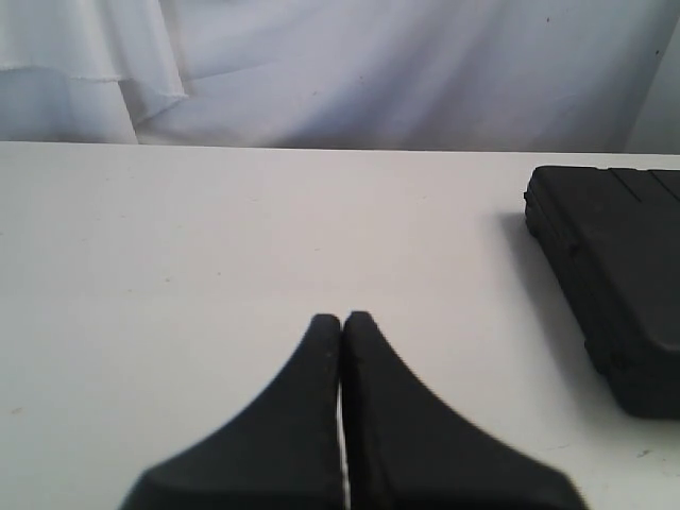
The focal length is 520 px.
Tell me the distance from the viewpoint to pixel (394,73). around 78 cm
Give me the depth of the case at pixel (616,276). around 36 cm
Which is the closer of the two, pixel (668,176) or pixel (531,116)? pixel (668,176)
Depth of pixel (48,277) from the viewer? around 45 cm
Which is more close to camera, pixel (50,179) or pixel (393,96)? pixel (50,179)
